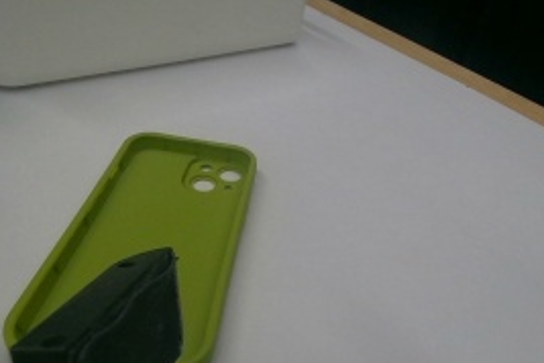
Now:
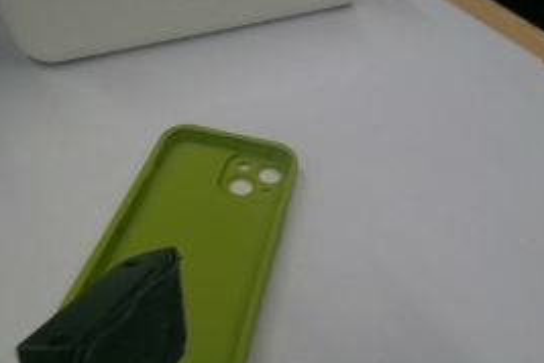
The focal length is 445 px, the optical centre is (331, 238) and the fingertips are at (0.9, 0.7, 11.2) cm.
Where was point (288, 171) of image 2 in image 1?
[248, 171]
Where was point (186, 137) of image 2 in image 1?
[148, 144]
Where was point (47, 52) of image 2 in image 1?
[7, 76]
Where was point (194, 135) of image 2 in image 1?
[156, 141]
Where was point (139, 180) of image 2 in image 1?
[103, 180]
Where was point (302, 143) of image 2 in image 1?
[260, 150]
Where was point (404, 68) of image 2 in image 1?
[348, 92]
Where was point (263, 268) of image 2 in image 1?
[231, 248]
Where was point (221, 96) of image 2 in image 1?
[178, 114]
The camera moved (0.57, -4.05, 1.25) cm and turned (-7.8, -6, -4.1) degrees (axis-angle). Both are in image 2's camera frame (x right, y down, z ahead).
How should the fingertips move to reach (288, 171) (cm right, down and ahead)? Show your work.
Same point in image 1: (248, 171)
Lens distortion: small
With the camera's turn undone = (248, 171) rotated by (7.8, 6, 4.1) degrees = (301, 104)
Parallax in y = 104 - 171 = -67 px
Pixels from centre = 104 - 238 = -134 px
Depth = (focal length * move down - pixels from centre * move ahead) / parallax = (445 * (-4.05) - (-134) * 1.25) / (-67) = (-1802.25 - (-167.5)) / (-67) = -1634.75 / (-67) = 24.4 cm
Right of the camera = (x - centre x) * depth / focal length = (288 - 331) * 24.4 / 445 = -2.4 cm
Down from the camera = (y - centre y) * depth / focal length = (171 - 238) * 24.4 / 445 = -3.7 cm
From the fingertips = (right, down, depth) - fingertips = (-2.4, -3.7, 24.4) - (0.9, 0.7, 11.2) = (-3.3, -4.4, 13.2) cm
Between the fingers? no
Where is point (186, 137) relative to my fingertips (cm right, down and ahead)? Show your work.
Same point in image 1: (148, 144)
Lens distortion: small
With the camera's turn undone = (148, 144) rotated by (7.8, 6, 4.1) degrees = (204, 72)
Parallax in y = 72 - 137 = -65 px
Pixels from centre = 72 - 238 = -166 px
Depth = (focal length * move down - pixels from centre * move ahead) / parallax = (445 * (-4.05) - (-166) * 1.25) / (-65) = (-1802.25 - (-207.5)) / (-65) = -1594.75 / (-65) = 24.5 cm
Right of the camera = (x - centre x) * depth / focal length = (186 - 331) * 24.5 / 445 = -8.0 cm
Down from the camera = (y - centre y) * depth / focal length = (137 - 238) * 24.5 / 445 = -5.6 cm
From the fingertips = (right, down, depth) - fingertips = (-8.0, -5.6, 24.5) - (0.9, 0.7, 11.2) = (-8.9, -6.3, 13.3) cm
Between the fingers? no
